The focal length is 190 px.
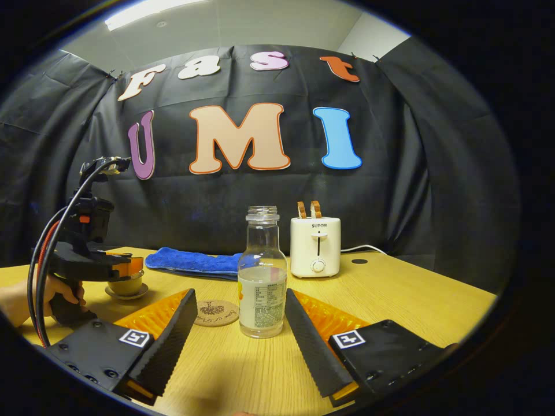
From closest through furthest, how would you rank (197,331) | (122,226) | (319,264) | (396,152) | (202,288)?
(197,331)
(202,288)
(319,264)
(122,226)
(396,152)

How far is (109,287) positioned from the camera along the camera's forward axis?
0.682 feet

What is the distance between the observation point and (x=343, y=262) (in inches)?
22.42

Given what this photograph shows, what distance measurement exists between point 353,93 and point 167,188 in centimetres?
94.8

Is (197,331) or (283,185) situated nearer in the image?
(197,331)

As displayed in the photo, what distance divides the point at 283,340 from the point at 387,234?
67.9 centimetres

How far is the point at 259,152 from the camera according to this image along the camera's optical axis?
23.72 inches

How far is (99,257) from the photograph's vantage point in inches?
6.42

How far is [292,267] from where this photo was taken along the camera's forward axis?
17.31 inches

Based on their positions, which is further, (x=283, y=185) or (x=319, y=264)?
(x=283, y=185)

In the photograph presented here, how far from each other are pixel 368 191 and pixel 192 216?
67.9cm

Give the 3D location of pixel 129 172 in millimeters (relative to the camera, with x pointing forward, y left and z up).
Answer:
(581, 623, 184)

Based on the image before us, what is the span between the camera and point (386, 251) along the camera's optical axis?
688mm

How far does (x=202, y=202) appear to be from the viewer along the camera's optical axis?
0.608 m

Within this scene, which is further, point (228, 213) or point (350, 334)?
point (228, 213)

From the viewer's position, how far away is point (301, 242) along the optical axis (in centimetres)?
42.4

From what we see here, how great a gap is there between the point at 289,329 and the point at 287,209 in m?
0.456

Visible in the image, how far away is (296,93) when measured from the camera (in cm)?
62.4

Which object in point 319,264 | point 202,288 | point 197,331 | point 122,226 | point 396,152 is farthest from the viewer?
point 396,152

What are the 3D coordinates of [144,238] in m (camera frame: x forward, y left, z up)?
(0.625, 0.567, -0.148)

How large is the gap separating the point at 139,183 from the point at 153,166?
163mm

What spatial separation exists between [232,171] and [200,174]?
0.119 meters

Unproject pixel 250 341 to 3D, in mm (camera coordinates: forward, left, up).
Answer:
(182, 26, -202)
